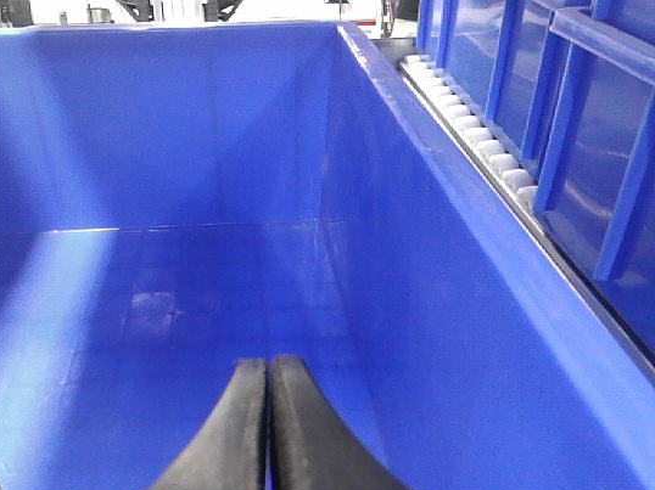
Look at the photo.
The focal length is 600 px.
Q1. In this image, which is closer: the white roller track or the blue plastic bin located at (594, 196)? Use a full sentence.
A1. Out of the white roller track and the blue plastic bin located at (594, 196), closest to the camera is the blue plastic bin.

